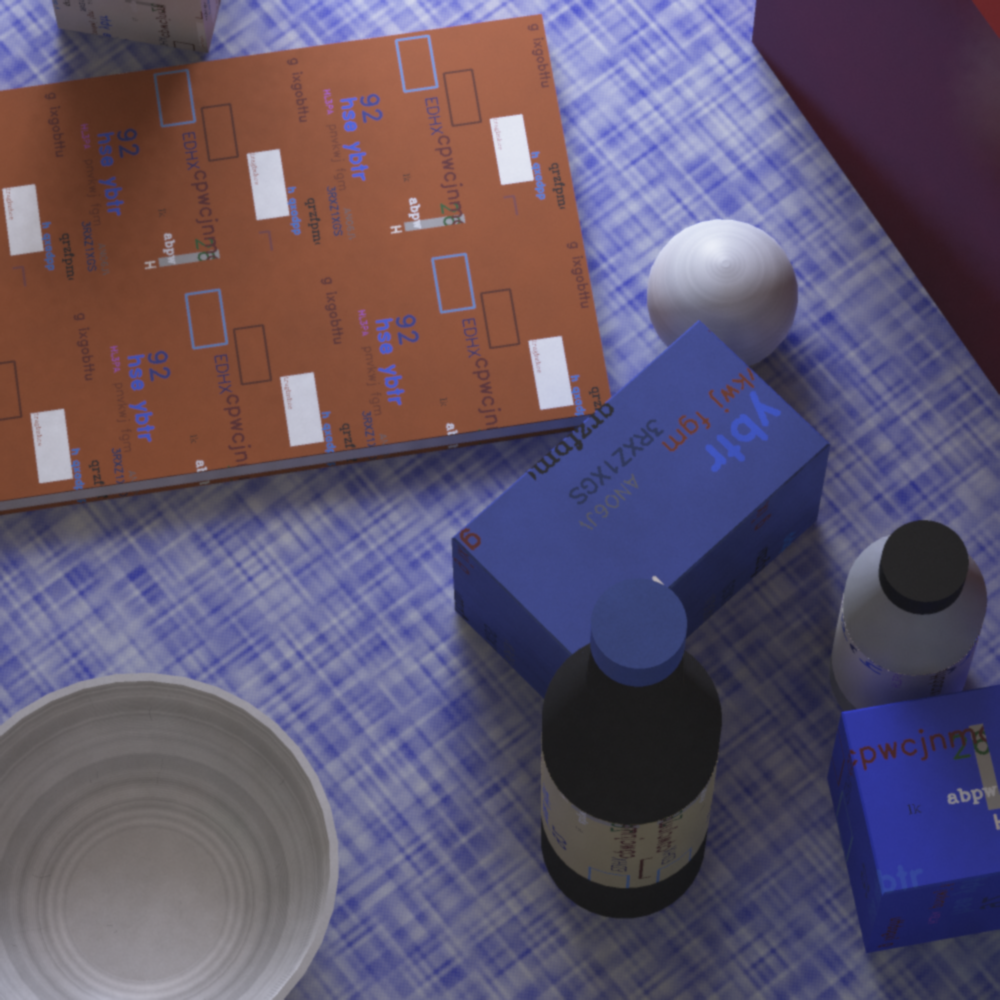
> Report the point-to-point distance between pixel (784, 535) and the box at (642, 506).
The box at (642, 506) lies at a distance from pixel (784, 535) of about 0.08 m.
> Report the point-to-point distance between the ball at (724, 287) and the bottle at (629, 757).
The bottle at (629, 757) lies at a distance from the ball at (724, 287) of about 0.24 m.
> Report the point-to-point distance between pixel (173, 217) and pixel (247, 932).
Pixel (247, 932) lies at a distance from pixel (173, 217) of about 0.28 m.
